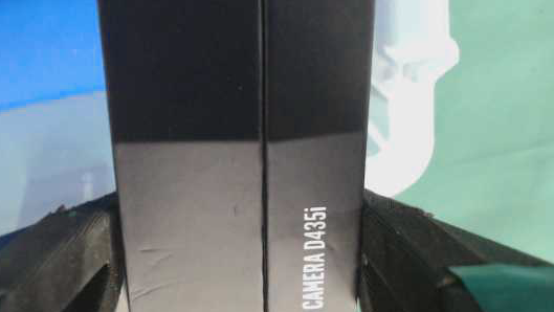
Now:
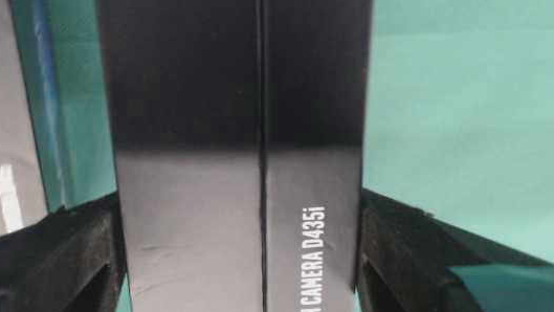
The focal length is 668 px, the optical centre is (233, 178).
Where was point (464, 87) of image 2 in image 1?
hidden
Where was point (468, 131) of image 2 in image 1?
hidden
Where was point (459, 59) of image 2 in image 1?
hidden
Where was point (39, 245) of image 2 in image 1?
on the gripper
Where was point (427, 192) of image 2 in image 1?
hidden
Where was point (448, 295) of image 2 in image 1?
on the gripper
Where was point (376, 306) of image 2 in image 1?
on the gripper
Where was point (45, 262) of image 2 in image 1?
on the gripper
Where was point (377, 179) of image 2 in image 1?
hidden
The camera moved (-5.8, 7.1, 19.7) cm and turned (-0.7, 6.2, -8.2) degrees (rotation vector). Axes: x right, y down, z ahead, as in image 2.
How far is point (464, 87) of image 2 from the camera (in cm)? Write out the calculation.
Same point in image 1: hidden, so can't triangulate
Depth by eye ~ 30.7 cm
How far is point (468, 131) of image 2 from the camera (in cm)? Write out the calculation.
Same point in image 1: hidden, so can't triangulate
Depth by eye ~ 32.0 cm
